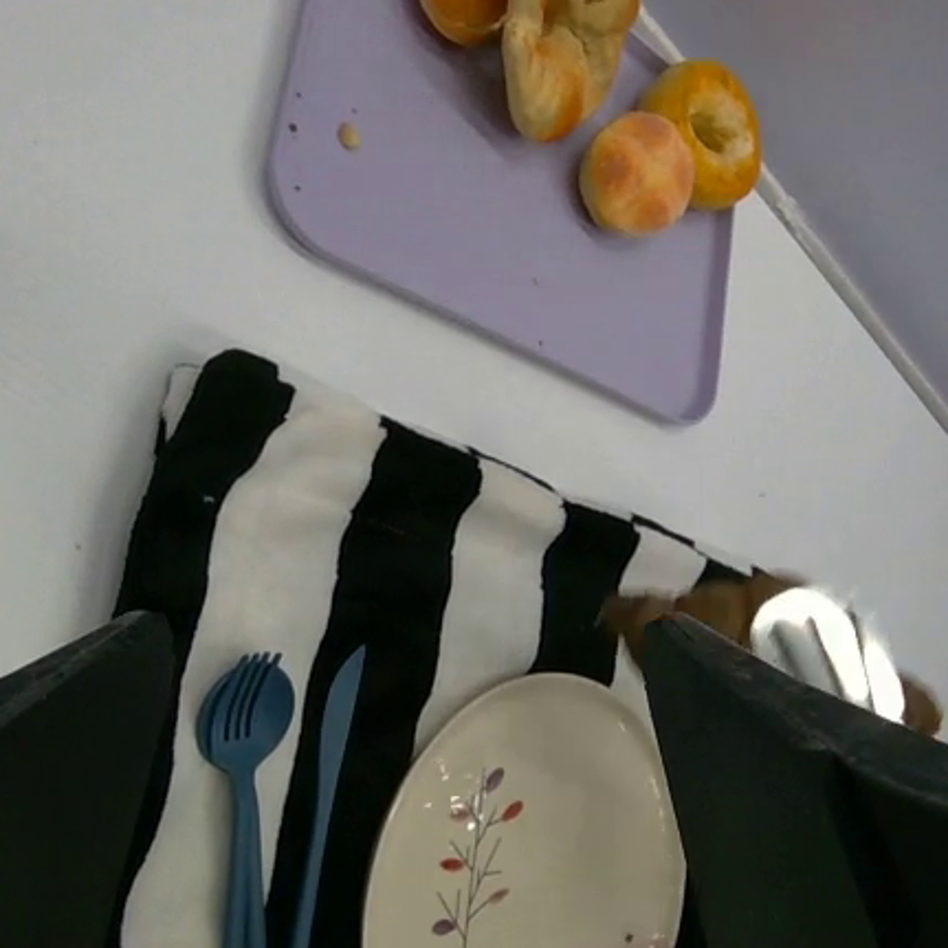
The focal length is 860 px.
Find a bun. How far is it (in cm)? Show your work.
Location: (636, 168)
Edges: (636, 113), (636, 234)
Size in the image = 234 - 113 = 121 px
Physical size ~ 6.3 cm
Depth = focal length * physical size / size in the image = 860 * 6.3 / 121 = 44.8 cm
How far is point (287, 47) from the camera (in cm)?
37.6
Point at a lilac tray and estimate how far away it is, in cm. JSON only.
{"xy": [456, 212], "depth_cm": 42.6}
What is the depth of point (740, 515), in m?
0.558
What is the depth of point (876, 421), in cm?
68.0
